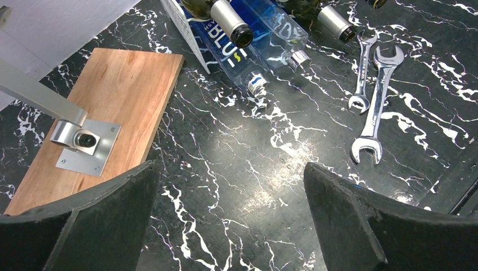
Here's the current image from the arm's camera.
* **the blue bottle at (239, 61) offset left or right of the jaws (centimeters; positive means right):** 1.0
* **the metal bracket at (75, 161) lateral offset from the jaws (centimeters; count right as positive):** -28.4
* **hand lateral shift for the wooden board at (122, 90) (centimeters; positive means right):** -22.0
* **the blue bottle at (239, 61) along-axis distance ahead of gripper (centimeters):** 25.4
